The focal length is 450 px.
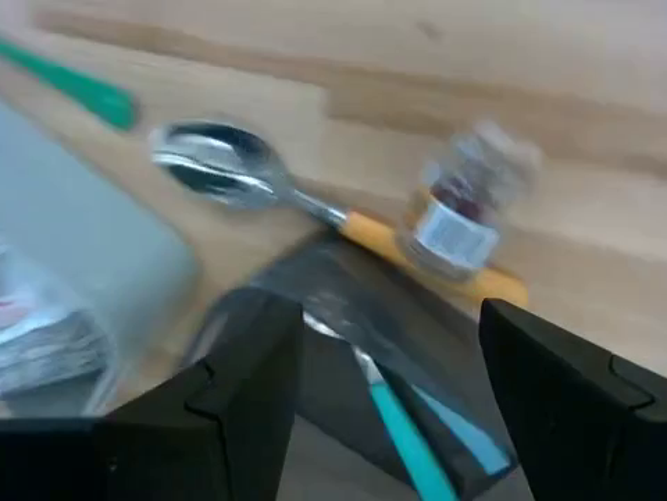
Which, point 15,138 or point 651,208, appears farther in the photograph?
point 15,138

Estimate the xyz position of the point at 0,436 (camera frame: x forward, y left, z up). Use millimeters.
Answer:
(37, 26, -15)

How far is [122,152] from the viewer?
0.247 m

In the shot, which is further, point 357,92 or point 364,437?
point 364,437

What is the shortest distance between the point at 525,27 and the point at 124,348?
209 mm

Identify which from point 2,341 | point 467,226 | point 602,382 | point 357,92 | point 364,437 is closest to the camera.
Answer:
point 602,382

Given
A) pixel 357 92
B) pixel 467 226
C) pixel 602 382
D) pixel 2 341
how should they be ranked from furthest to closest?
pixel 2 341
pixel 357 92
pixel 467 226
pixel 602 382

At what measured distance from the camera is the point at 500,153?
0.636ft

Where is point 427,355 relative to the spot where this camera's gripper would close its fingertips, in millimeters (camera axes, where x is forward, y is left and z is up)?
(125, -32, -36)

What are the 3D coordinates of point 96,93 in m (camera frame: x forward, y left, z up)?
(0.235, 0.120, 0.079)

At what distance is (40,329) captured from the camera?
0.232m

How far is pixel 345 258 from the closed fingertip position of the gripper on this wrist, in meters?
0.119

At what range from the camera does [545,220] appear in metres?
0.200

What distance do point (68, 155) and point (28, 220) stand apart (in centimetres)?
6.7

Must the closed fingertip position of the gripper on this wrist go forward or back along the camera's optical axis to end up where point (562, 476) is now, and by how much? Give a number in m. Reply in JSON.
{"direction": "back", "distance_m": 0.031}

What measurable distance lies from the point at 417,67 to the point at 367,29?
26mm

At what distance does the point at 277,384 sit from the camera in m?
0.082

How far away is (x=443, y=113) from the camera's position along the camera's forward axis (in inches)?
7.62

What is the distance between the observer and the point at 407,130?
201mm

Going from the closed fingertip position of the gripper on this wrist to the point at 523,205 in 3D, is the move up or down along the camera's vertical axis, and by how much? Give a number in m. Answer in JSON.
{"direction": "up", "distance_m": 0.038}

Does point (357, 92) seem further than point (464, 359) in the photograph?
No

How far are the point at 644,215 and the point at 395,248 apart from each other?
109 millimetres

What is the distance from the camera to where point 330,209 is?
22.2cm

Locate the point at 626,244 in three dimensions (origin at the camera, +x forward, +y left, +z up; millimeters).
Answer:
(194, -130, 3)

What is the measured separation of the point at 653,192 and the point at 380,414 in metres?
0.173

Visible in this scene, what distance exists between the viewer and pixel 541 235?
0.666 feet

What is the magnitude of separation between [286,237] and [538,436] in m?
0.173
